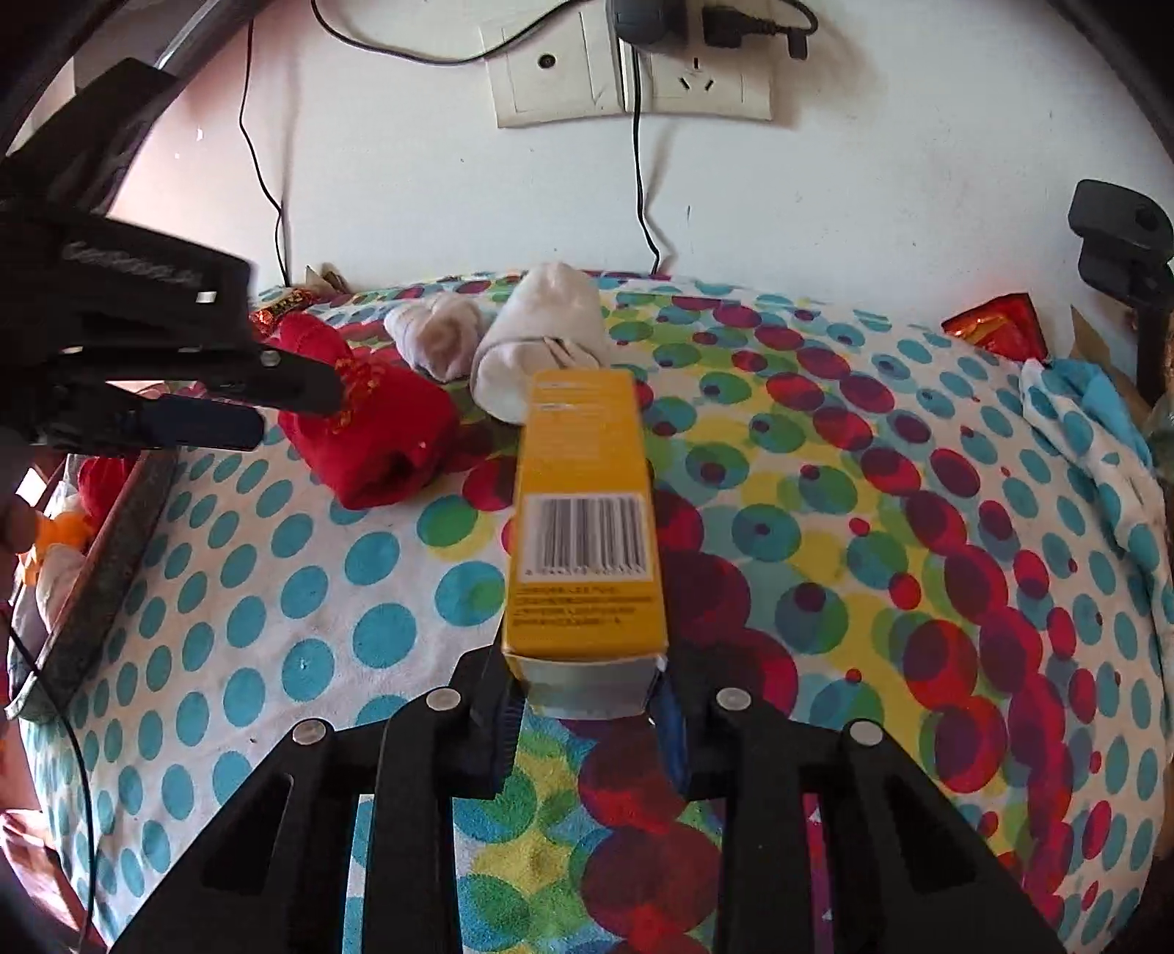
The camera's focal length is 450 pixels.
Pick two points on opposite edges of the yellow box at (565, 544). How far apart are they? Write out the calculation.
True size ≈ 2.7 cm
Edge pixels: (516, 544), (655, 544)
Apparent size = 655 - 516 = 139 px
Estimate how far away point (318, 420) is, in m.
0.149
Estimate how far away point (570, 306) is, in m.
0.166
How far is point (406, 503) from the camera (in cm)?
17.2
